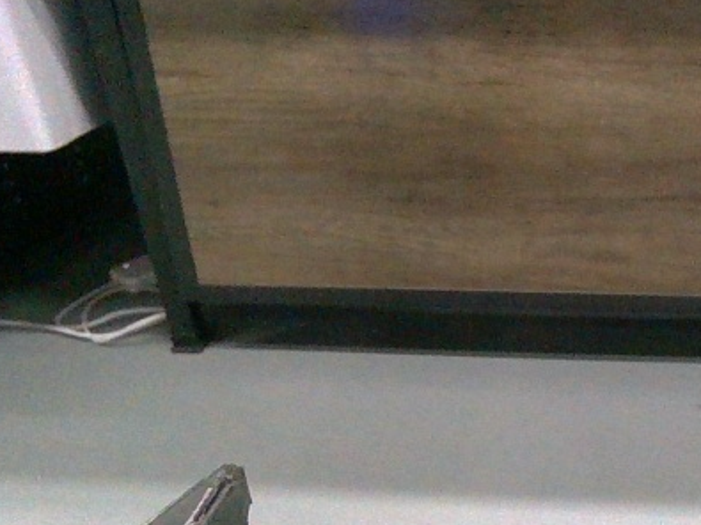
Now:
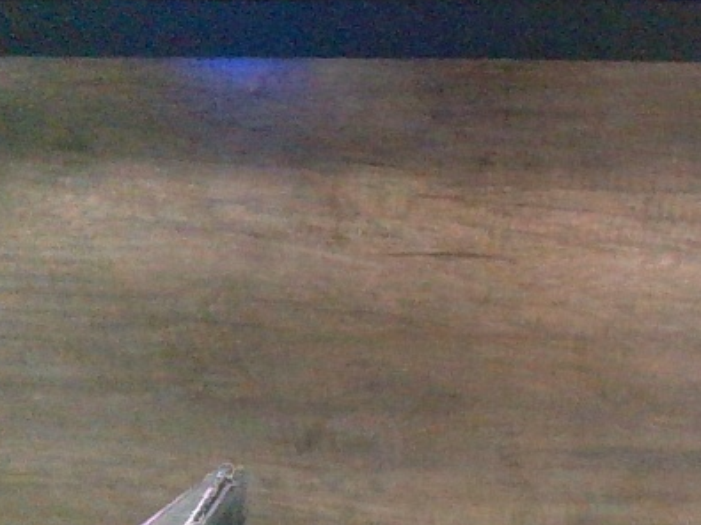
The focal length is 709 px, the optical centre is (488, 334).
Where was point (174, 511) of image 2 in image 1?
on the gripper
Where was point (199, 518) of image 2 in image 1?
on the gripper
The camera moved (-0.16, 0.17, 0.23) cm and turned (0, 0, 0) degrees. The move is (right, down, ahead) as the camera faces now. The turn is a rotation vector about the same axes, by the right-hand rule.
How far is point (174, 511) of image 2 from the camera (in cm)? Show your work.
Match in image 1: it moves with the camera, so can't triangulate
Depth ≈ 8.6 cm
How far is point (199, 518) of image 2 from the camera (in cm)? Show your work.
Match in image 1: it moves with the camera, so can't triangulate
Depth ≈ 8.5 cm
